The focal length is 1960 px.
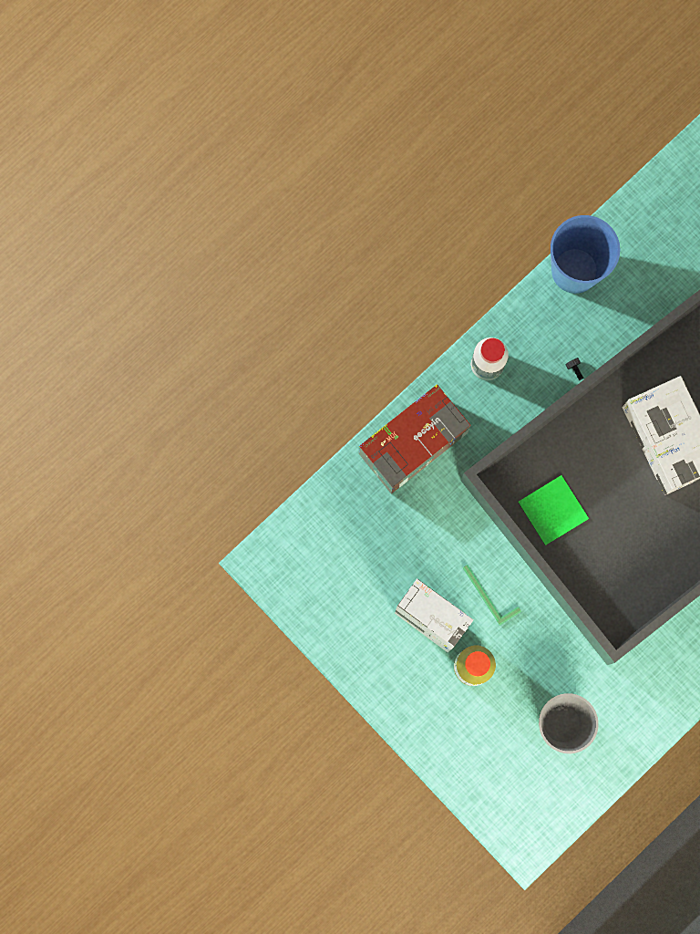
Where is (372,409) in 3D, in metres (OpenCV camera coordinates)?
(0.039, -0.099, 3.417)

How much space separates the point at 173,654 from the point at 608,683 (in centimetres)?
107.3

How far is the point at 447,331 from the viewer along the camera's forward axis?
135.27 inches

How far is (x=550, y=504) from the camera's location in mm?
2517

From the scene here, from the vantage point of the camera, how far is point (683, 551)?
2.51 metres

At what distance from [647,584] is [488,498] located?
0.24 m

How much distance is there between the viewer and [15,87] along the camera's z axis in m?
3.50

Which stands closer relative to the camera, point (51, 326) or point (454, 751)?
point (454, 751)

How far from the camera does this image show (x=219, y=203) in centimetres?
346.7

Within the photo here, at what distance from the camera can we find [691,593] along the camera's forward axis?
2.43m

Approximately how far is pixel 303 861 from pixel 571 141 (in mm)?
1339

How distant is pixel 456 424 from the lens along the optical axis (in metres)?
2.47

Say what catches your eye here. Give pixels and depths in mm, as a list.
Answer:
- tile [553, 510]: 2516 mm
- box [414, 439]: 2464 mm

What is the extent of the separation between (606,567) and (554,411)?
215mm

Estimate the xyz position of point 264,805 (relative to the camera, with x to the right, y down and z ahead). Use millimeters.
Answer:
(-144, 574, 3324)

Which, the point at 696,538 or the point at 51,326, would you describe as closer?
the point at 696,538

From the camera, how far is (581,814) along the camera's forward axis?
2470mm

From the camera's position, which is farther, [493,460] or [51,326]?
[51,326]
